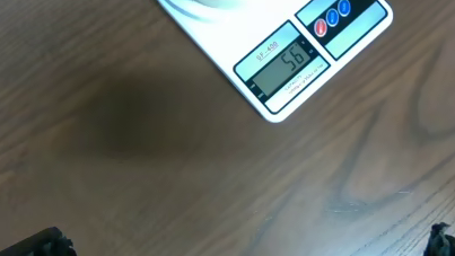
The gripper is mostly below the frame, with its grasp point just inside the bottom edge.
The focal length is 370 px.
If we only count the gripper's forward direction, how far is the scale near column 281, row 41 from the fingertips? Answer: 0.249 m.
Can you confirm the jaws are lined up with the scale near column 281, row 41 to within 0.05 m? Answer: Yes.
